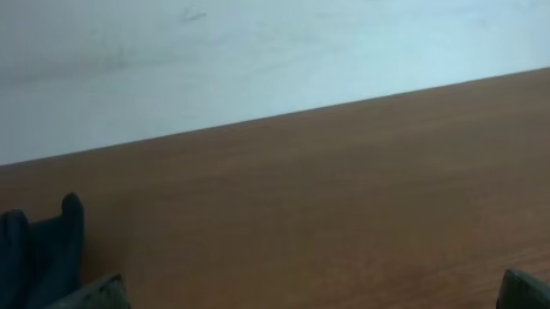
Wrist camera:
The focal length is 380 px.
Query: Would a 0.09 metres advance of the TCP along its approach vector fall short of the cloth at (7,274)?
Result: Yep
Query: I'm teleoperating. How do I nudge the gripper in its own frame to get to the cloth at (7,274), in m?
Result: 0.259 metres to the left, 0.156 metres down, 0.170 metres forward
